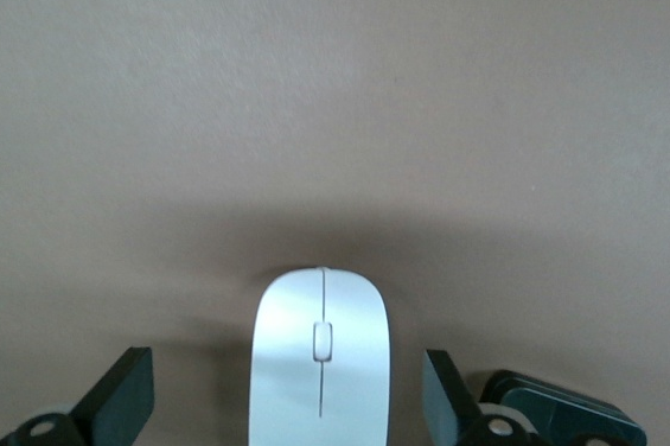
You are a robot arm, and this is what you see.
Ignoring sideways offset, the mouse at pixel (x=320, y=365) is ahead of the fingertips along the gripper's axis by 3 cm.
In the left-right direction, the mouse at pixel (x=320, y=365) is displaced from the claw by 1 cm right.
